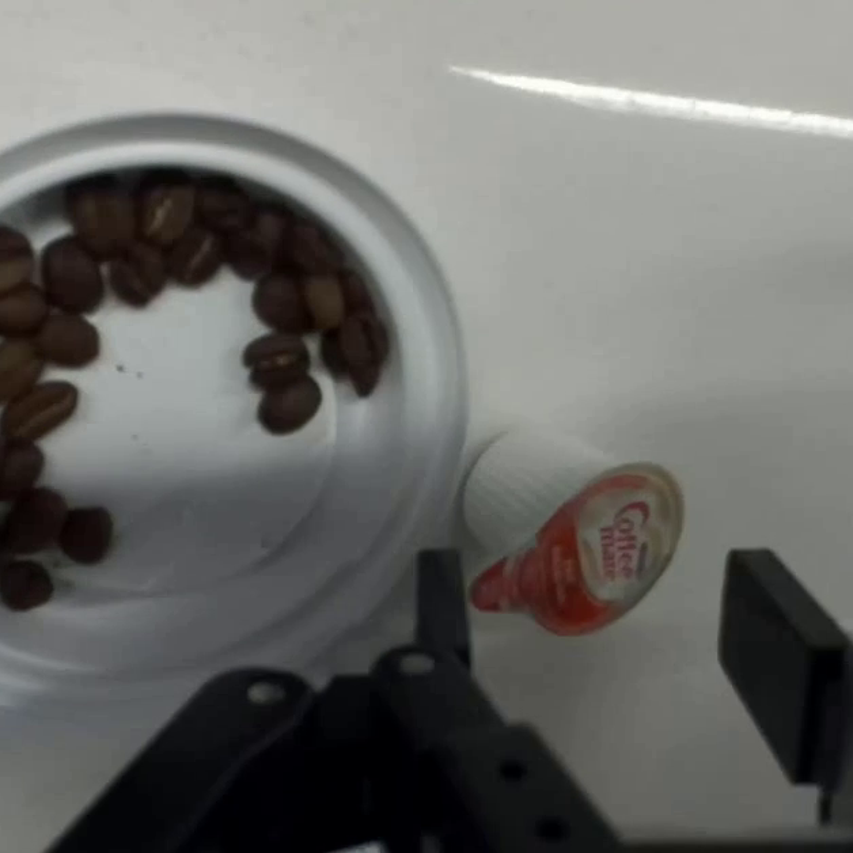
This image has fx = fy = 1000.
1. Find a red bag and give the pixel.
Not in this picture.
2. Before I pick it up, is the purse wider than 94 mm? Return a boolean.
Purse not visible.
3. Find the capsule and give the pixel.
(630, 534)
